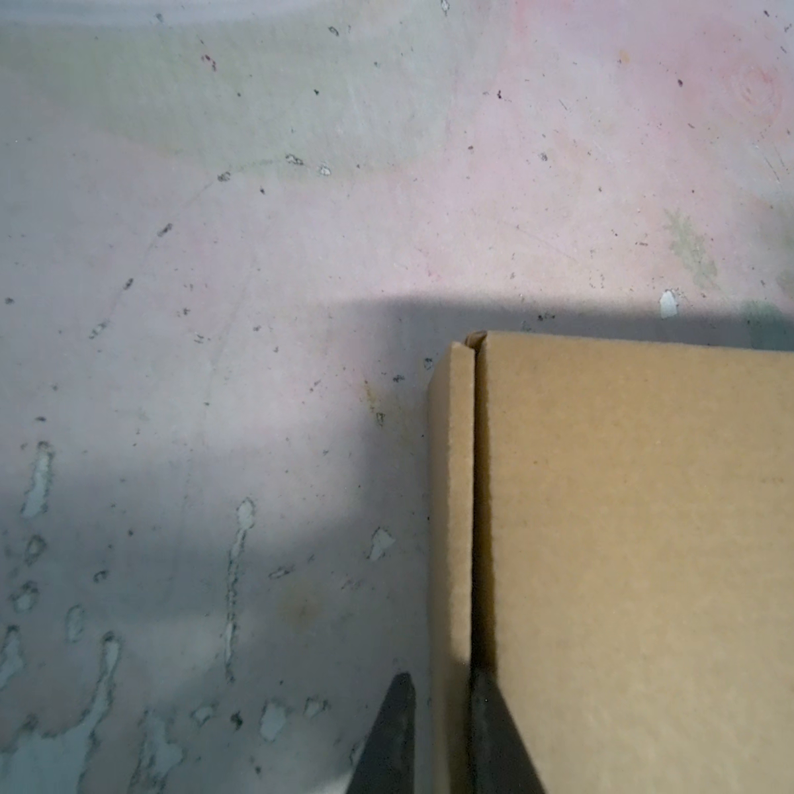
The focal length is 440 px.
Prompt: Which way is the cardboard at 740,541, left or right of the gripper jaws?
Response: right

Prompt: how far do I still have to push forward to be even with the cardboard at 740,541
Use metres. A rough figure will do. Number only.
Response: 0.03

